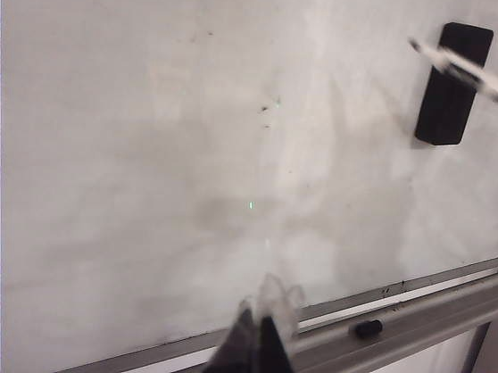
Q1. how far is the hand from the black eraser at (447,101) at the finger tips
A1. Something like 38.2 cm.

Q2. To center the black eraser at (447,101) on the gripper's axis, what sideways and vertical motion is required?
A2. Go 16.7 cm to the right and 7.2 cm down.

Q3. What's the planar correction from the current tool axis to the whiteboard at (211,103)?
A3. In the gripper's own frame, pointing the fingers straight at the whiteboard at (211,103) calls for a shift of 5.5 cm to the left and 3.1 cm down.

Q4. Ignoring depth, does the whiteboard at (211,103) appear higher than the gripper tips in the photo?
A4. Yes.

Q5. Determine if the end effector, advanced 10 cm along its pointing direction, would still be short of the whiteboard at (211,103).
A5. yes

